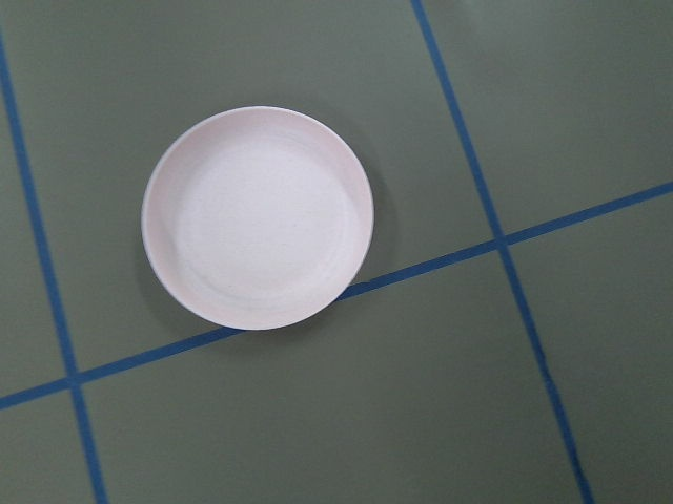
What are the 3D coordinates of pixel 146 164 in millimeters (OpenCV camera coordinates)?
(-178, -84, 457)

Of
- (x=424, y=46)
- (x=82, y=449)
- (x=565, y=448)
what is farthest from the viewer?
(x=424, y=46)

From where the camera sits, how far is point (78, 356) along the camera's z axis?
42.8 cm

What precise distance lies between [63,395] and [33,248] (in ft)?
0.440

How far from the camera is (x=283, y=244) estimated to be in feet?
1.470

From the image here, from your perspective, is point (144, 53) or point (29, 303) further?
point (144, 53)

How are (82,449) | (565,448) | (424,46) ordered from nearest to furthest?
(82,449) < (565,448) < (424,46)

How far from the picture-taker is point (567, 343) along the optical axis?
18.11 inches

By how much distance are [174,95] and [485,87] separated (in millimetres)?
307

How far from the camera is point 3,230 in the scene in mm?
439

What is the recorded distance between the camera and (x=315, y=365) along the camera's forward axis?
0.441 metres

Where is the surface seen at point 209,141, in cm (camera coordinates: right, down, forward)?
(-11.5, -10.3, 44.4)

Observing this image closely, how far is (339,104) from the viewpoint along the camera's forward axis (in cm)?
47.8

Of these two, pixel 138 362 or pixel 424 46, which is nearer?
pixel 138 362

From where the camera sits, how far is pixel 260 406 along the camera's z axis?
43.3 centimetres

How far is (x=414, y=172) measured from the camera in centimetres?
47.3

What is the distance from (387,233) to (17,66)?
15.20 inches

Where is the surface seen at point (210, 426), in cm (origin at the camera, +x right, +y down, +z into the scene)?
(-11.0, 15.2, 42.8)

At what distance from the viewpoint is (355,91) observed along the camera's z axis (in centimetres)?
48.1

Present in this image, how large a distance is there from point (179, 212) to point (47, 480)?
0.833 ft

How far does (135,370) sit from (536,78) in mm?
479

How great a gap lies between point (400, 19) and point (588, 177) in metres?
0.247

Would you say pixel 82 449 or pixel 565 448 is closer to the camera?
pixel 82 449
